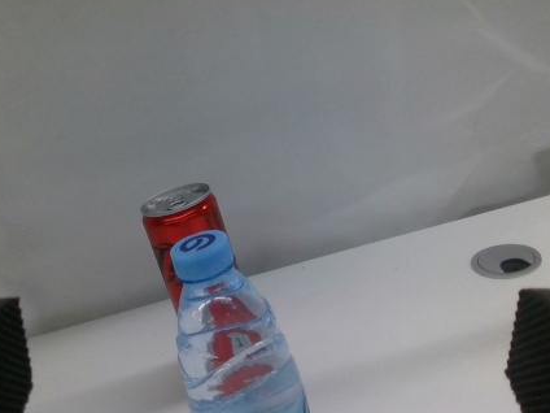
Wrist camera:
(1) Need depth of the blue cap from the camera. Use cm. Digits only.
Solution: 29.5
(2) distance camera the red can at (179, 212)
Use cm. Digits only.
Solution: 41.5
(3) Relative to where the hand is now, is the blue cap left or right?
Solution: left
